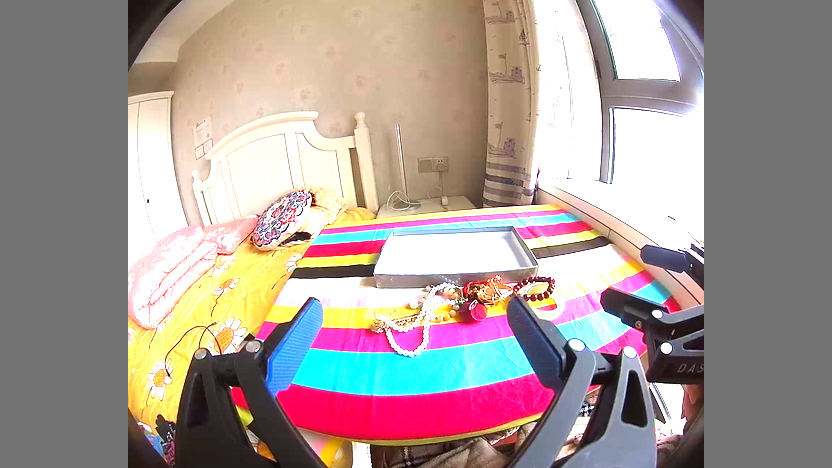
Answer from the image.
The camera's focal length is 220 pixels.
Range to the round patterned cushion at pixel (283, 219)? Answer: Close to 34.0 inches.
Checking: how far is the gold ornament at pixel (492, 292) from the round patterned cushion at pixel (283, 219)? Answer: About 35.8 inches apart.
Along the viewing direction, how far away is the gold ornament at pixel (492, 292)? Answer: The depth is 12.1 inches.
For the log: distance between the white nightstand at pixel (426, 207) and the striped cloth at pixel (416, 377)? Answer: Around 39.7 inches.
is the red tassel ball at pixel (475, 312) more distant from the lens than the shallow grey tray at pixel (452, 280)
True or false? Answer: false
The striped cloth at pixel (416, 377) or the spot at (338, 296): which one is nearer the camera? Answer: Looks like the striped cloth at pixel (416, 377).
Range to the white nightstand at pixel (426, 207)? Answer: Somewhere near 46.4 inches.
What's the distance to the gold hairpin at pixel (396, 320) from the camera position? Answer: Around 12.2 inches.
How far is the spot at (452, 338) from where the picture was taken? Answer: 10.8 inches from the camera.
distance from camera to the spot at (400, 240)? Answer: The camera is 20.6 inches from the spot at (400, 240).
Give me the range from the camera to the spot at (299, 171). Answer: It's about 45.9 inches away.
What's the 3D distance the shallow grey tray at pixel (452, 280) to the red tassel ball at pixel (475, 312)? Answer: About 3.3 inches, straight-line.
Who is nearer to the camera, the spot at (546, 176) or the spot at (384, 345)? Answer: The spot at (384, 345) is in front.
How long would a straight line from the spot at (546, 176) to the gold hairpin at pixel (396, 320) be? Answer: Around 32.4 inches, point to point.
